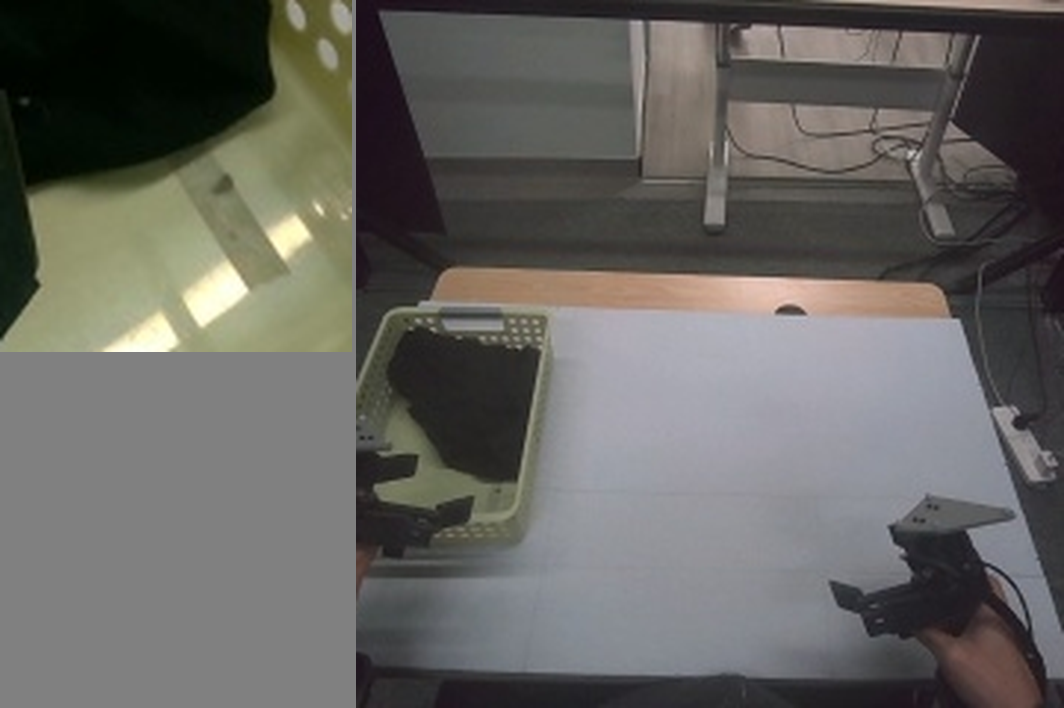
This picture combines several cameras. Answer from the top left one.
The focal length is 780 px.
**Question:** Find the depth of the surface at (253, 321).
**Answer:** 7.7 in

**Question:** Find the depth of the surface at (188, 59).
**Answer:** 7.9 in

**Question:** Find the depth of the surface at (199, 328).
**Answer:** 7.7 in

**Question:** Find the depth of the surface at (299, 185).
**Answer:** 8.3 in

**Question:** Find the depth of the surface at (149, 52).
**Answer:** 7.9 in

**Question:** Find the depth of the surface at (106, 138).
**Answer:** 8.1 in

**Question:** Checking: how far is the surface at (325, 66) from my camera right now?
**Answer:** 8.3 in

